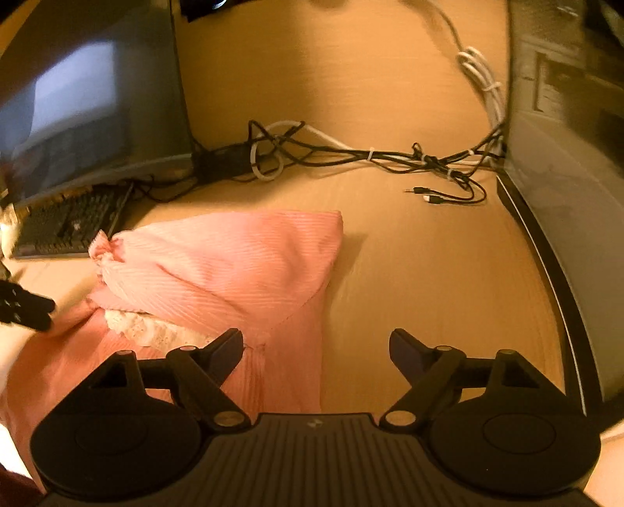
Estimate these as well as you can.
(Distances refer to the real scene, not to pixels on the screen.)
Operator: how far is it pixel (67,295) to pixel (287,132)
Robot: 40.3 cm
Operator: Estimate how far from the lens pixel (241,419) is.
Robot: 5.5 cm
Operator: Please tell me the depth of pixel (308,337) as seen from the camera.
Robot: 20.5 cm
Operator: depth check: pixel (287,132) vs pixel (343,323), which is farther
Robot: Pixel (287,132)
